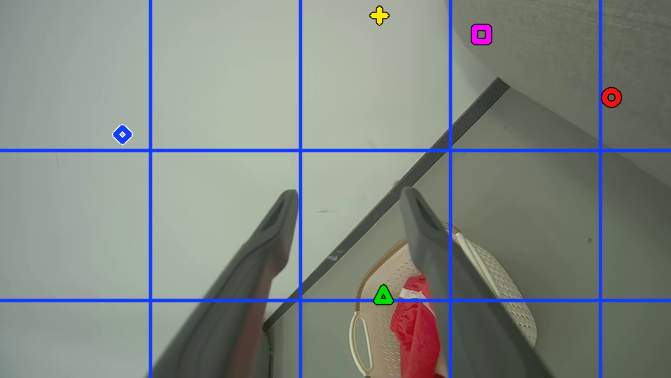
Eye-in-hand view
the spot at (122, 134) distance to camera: 535 mm.
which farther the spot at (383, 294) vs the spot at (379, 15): The spot at (383, 294).
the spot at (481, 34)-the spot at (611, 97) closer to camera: The spot at (611, 97).
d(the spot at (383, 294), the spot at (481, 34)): 495 mm.
